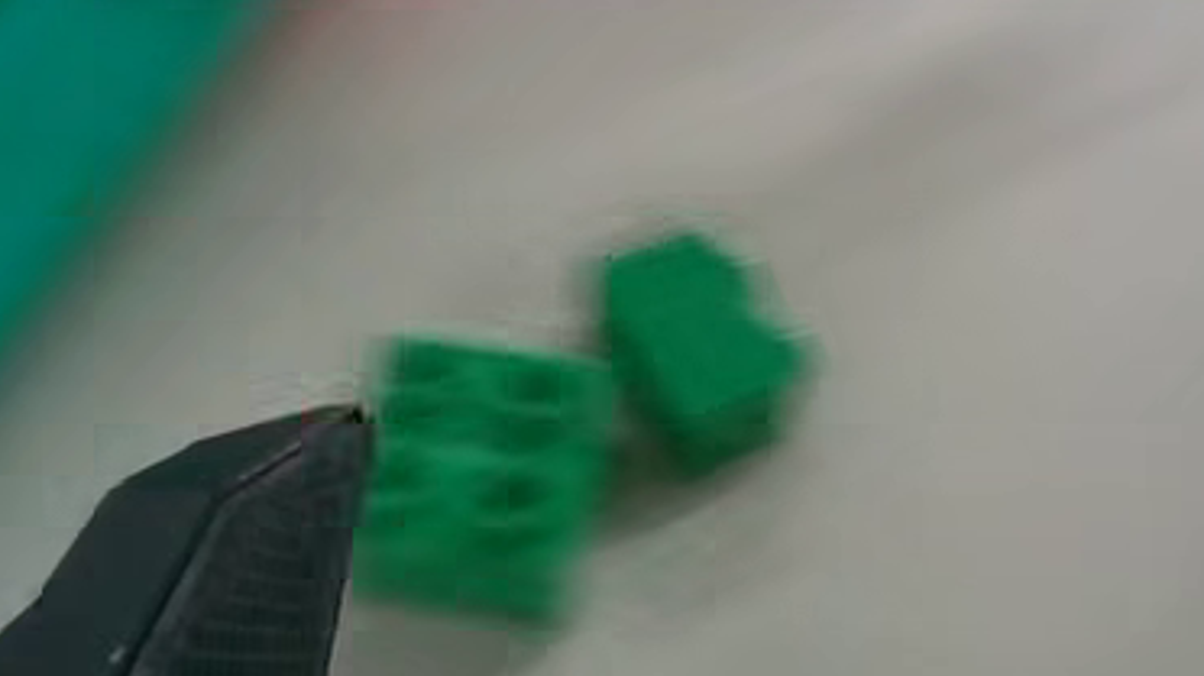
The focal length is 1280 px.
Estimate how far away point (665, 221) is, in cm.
20.0
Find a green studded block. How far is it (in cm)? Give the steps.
Pixel: (703, 363)
Edges: (633, 250), (762, 444)
Size in the image = √((762 − 633)² + (444 − 250)²) = 233 px
True size ≈ 3.5 cm
Distance = focal length × true size / size in the image = 1280 × 3.5 / 233 = 19.2 cm
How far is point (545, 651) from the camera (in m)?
0.163
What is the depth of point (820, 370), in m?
0.186
